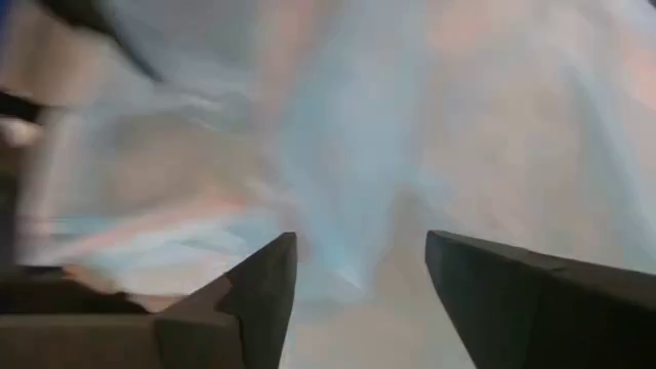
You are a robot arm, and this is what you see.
If you measured from the camera, would pixel 21,344 or pixel 238,347 be closer?
Pixel 21,344.

does the camera sit more than 200 millimetres from pixel 275,273
Yes or no?
No.

Camera-to-pixel 508,292 range?
64 millimetres.

